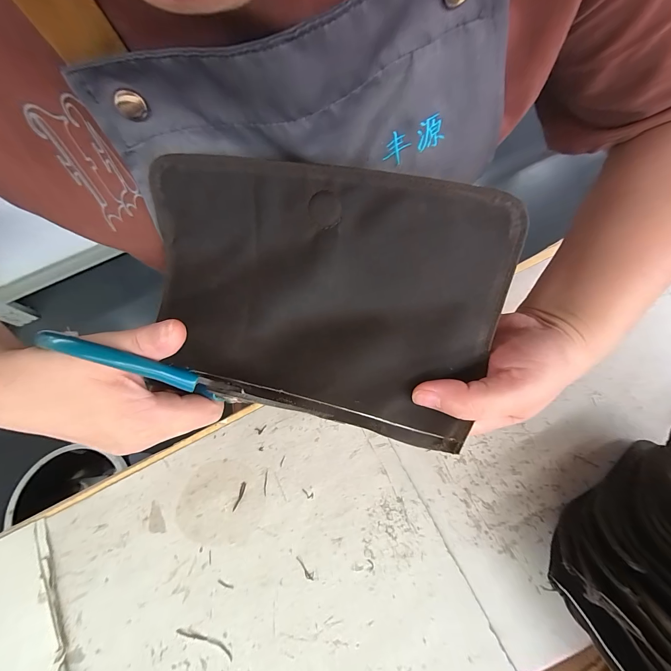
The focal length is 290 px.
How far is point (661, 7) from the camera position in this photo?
148 millimetres

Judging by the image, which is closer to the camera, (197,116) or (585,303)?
(197,116)

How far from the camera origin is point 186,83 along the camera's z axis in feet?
0.474

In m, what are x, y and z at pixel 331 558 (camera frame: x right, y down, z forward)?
(-0.003, 0.186, 0.244)

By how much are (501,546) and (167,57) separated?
0.392 m

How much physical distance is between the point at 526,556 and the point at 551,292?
220mm

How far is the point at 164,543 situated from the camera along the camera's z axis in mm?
245

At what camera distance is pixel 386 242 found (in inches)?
6.93

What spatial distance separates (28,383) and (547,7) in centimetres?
33.0

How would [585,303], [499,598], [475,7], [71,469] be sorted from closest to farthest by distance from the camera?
1. [475,7]
2. [585,303]
3. [499,598]
4. [71,469]

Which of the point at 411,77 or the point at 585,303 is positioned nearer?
the point at 411,77

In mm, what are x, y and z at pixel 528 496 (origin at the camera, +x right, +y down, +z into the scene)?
(172, 144, 260)

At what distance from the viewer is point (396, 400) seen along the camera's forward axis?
6.68 inches

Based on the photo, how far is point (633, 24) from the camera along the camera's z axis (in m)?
0.156

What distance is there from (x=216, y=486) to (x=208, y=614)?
0.092m

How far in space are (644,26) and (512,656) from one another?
16.42 inches

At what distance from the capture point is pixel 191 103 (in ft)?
0.509

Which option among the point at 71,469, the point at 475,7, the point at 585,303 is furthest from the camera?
the point at 71,469

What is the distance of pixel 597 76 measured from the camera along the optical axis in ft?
0.602

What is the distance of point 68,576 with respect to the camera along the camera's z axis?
0.773 feet

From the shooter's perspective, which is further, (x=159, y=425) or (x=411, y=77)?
(x=159, y=425)

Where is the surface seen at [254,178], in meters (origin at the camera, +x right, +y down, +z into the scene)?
(-0.049, -0.095, 0.176)

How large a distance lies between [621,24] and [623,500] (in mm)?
317
